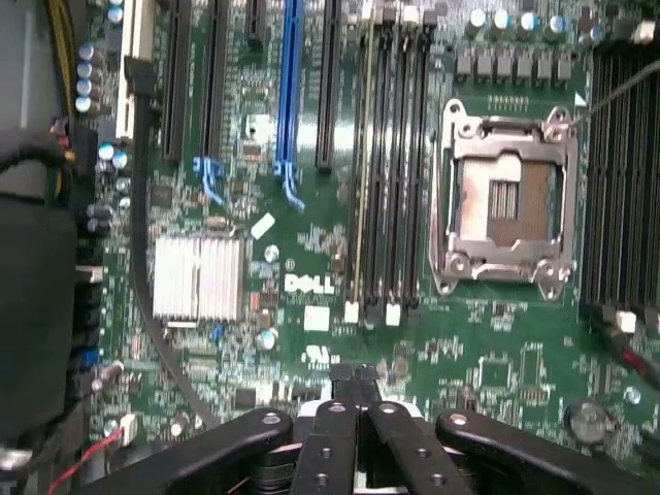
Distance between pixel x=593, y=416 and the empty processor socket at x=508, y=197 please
about 12.3 cm
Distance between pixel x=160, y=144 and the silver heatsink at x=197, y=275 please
about 7.3 cm
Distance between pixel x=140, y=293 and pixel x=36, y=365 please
about 5.6 cm
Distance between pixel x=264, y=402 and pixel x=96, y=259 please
about 11.8 cm
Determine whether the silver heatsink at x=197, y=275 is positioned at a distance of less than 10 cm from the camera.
nope
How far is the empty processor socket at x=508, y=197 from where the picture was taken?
about 21.3 cm
